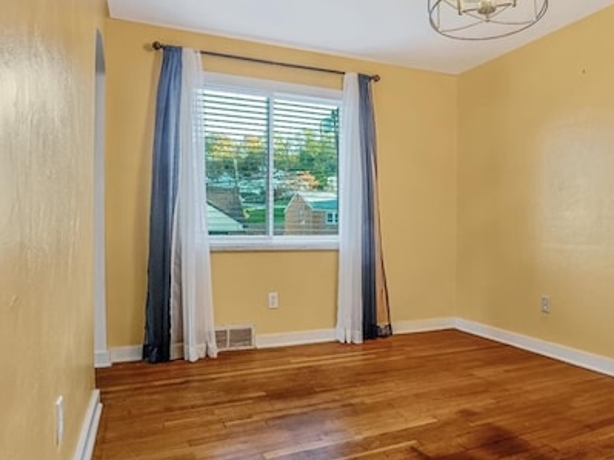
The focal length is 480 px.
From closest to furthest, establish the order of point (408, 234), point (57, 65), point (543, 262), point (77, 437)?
point (57, 65)
point (77, 437)
point (543, 262)
point (408, 234)

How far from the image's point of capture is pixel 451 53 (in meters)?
4.09

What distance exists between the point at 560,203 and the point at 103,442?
332 centimetres

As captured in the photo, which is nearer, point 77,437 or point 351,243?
point 77,437

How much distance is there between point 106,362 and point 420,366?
2.23 metres

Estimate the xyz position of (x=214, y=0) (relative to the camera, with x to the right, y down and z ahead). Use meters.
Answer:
(-0.61, -1.55, 3.33)

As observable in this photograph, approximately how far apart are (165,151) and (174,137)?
124 millimetres

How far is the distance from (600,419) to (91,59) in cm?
310

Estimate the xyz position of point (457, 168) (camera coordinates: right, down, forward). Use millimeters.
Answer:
(1511, -613, 4625)

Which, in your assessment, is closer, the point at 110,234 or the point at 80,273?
the point at 80,273

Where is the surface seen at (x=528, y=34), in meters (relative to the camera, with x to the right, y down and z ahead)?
(1.75, -1.54, 3.62)

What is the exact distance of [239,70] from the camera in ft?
12.9

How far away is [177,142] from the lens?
3.68m

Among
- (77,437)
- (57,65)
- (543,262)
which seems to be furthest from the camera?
(543,262)

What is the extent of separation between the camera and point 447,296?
460 cm

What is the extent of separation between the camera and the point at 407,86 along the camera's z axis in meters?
4.48

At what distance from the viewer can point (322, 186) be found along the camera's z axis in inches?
167

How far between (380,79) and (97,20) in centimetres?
244

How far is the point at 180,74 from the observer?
12.2ft

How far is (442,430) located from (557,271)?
1.89m

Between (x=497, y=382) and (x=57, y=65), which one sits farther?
(x=497, y=382)

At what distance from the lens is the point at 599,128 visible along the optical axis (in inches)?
124

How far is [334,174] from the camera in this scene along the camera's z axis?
428 centimetres
